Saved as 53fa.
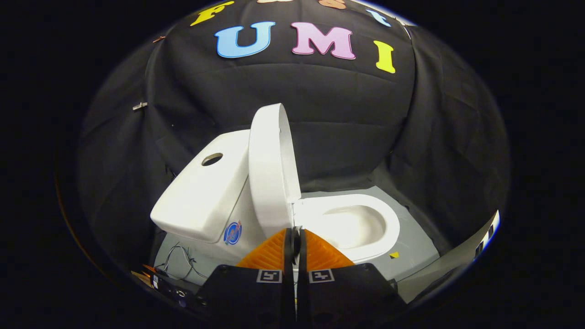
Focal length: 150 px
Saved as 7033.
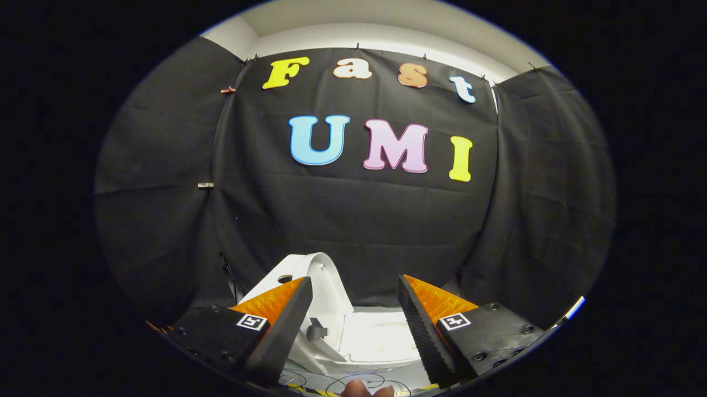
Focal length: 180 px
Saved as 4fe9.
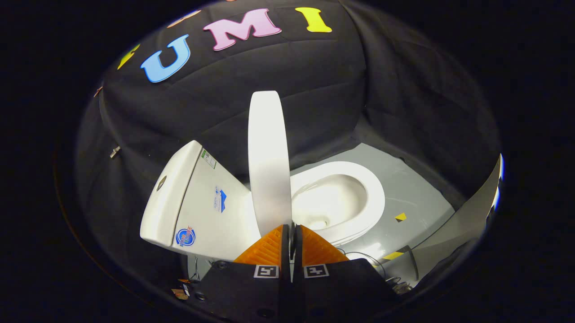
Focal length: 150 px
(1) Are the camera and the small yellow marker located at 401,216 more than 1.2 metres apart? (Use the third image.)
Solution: No.
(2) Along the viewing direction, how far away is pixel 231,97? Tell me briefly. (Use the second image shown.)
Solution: Roughly 0.79 metres.
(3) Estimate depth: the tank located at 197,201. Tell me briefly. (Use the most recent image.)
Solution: 0.29 metres.
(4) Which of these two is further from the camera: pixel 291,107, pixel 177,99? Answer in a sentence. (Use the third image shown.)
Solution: Pixel 291,107 is further away.
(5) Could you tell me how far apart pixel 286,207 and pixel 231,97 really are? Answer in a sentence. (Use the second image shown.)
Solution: I'd say 1.02 metres.
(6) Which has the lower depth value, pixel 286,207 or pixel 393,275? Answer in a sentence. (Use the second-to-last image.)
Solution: It looks like pixel 286,207 is nearer.
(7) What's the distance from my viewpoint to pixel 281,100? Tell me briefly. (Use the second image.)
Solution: Roughly 0.85 metres from the viewpoint.
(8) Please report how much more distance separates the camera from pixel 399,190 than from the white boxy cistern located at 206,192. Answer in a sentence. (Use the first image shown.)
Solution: It's 0.91 metres deeper.
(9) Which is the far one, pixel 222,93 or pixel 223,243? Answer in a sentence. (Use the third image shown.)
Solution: Pixel 222,93, it's more distant.
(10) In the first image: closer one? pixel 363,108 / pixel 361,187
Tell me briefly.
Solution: Pixel 363,108, it seems.
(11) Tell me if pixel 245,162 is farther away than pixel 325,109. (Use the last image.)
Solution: Yes.
